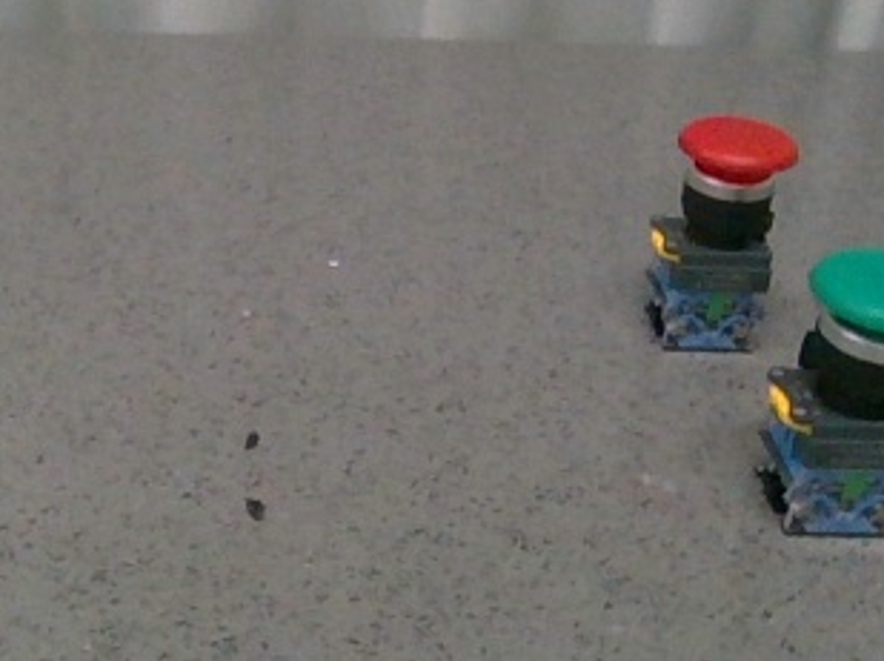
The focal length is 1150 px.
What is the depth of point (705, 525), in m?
0.323
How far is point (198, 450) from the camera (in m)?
0.352
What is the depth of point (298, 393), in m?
0.380
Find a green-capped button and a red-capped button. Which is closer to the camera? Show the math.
Green-capped button: pixel (882, 293), depth ≈ 29.2 cm
Red-capped button: pixel (736, 150), depth ≈ 37.1 cm
Compare the depths: 29.2 < 37.1
Closer: green-capped button
